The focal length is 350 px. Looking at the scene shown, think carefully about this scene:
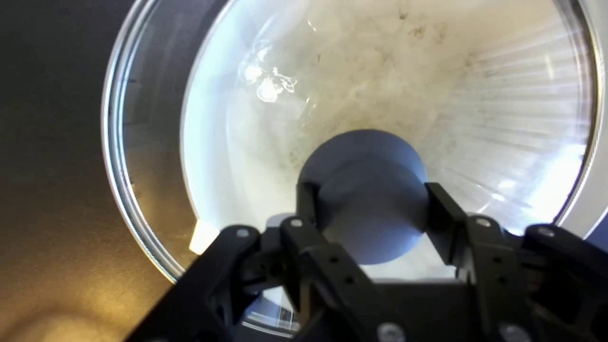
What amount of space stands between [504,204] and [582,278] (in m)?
0.19

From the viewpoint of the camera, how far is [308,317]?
10.4cm

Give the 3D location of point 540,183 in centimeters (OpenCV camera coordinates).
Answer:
(16.8, 0.8, 25.0)

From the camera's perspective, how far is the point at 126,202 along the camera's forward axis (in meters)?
0.19

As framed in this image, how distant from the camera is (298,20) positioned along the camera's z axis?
23.5 cm

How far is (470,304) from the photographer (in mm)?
88

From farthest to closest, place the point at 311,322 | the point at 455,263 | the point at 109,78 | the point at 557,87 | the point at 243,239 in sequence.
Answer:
the point at 557,87 > the point at 109,78 > the point at 455,263 > the point at 243,239 > the point at 311,322

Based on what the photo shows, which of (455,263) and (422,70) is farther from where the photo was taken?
(422,70)

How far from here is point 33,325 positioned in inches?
14.47

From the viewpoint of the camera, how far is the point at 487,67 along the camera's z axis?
24.8cm

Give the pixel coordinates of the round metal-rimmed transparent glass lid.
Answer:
(352, 109)

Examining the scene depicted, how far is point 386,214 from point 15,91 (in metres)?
0.29

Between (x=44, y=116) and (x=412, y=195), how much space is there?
0.919ft

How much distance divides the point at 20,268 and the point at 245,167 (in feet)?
0.83

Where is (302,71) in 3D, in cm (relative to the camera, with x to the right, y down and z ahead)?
(-0.2, -7.3, 25.0)

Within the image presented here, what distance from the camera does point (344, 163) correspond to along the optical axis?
6.13 inches

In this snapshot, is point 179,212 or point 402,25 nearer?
point 402,25

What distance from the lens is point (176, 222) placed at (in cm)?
31.5
